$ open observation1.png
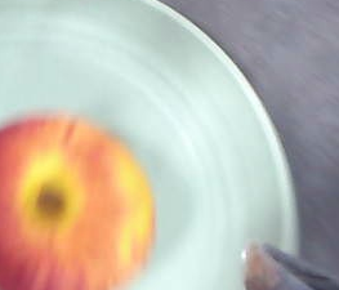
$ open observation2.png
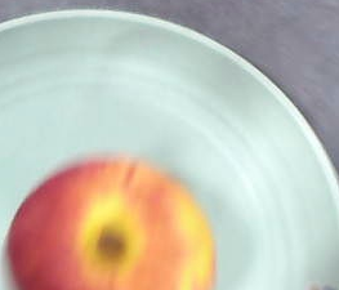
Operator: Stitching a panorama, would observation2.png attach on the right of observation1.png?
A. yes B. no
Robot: B
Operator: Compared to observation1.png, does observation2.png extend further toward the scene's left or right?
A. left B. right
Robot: A
